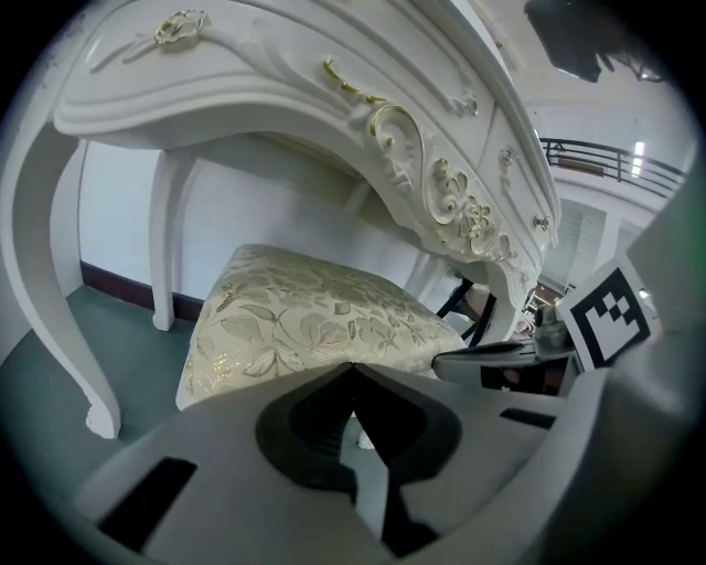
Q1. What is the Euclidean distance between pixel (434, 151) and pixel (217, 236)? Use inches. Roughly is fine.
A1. 21 inches.

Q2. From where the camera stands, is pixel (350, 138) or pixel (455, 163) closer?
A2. Pixel (350, 138).

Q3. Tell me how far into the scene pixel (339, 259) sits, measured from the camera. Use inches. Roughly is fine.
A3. 23 inches.

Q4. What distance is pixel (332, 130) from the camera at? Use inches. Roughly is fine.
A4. 3 inches.

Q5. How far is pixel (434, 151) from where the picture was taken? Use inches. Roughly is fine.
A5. 4 inches.

